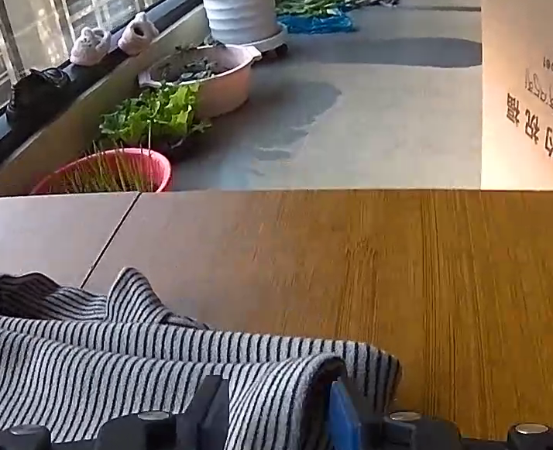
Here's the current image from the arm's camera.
(1) Find the distance between the surface at [547, 140] and the surface at [298, 244]. [millimetres] Number only.
Solution: 596
(2) Let me know whether the surface at [547, 140] is farther from the camera than 450 millimeters. (yes/no)
Solution: yes
(3) Which is the more faraway one, the surface at [10, 214] or the surface at [342, 162]?
Solution: surface at [342, 162]
(4) What's the distance to the surface at [55, 207] from the camera position? [millimetres] Number only.
Solution: 386
(5) From the surface at [55, 207], how far is the surface at [405, 136]? [millimetres] Number only.
Solution: 1230
